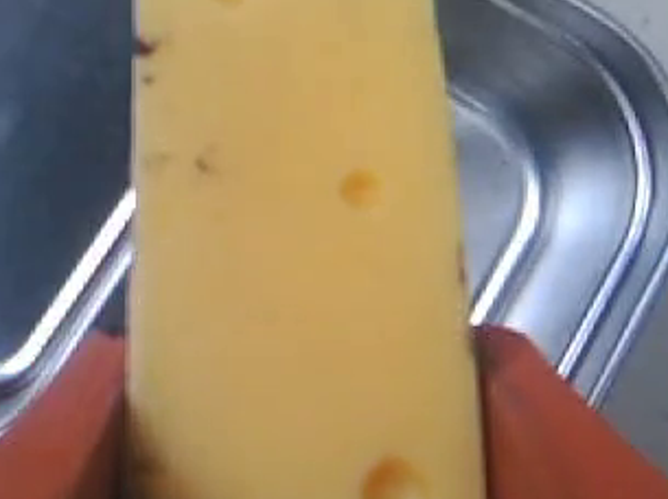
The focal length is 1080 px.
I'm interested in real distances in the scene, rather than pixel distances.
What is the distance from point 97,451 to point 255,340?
0.65 inches

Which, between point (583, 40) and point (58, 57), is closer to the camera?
point (583, 40)

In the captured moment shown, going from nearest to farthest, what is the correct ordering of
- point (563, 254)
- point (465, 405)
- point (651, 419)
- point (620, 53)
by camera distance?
point (465, 405) → point (620, 53) → point (563, 254) → point (651, 419)

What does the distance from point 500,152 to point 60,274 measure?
0.113m

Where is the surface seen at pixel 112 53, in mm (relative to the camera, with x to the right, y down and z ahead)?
(-55, -49, 265)

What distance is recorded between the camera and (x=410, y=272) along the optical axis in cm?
10.1

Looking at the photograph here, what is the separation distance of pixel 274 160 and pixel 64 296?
0.170 meters

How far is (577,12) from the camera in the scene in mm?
213

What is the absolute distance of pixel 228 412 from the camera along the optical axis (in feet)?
0.319

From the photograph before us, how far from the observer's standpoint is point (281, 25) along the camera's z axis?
0.106 meters

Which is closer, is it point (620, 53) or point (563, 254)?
point (620, 53)

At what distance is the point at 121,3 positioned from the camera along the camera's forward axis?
0.873ft

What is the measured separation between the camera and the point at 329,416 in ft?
0.320

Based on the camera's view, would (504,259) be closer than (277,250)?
No

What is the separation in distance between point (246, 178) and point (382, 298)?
0.017 metres

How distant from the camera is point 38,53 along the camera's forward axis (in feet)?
0.863

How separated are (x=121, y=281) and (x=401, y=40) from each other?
16.8 centimetres

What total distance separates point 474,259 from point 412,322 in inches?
6.84

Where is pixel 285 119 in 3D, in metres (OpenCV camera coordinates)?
(-0.005, -0.013, 0.103)

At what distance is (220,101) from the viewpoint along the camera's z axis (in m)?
0.103

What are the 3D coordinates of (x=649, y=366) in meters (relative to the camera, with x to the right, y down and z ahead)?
(0.078, 0.029, 0.276)

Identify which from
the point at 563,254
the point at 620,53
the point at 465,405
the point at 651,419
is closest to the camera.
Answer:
the point at 465,405

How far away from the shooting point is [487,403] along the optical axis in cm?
10.4
